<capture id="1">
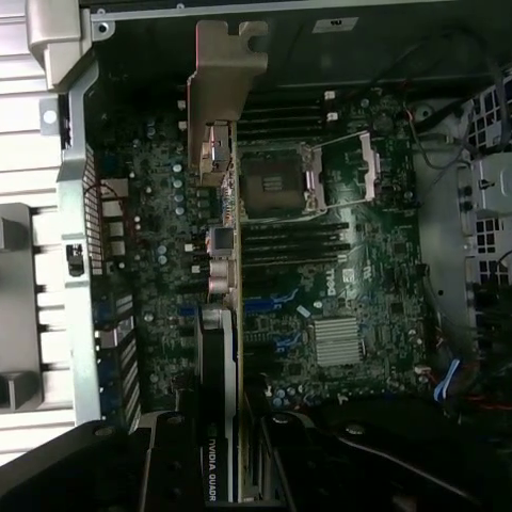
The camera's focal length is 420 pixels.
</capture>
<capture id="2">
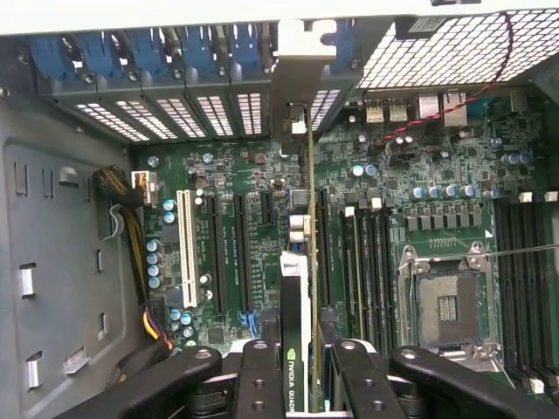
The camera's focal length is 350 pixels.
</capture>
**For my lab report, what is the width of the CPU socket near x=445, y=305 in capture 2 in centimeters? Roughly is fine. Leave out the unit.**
5

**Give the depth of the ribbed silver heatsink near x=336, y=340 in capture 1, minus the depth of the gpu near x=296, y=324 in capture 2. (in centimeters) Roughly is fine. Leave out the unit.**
27

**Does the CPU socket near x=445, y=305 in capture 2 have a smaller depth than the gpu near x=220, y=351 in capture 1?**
No

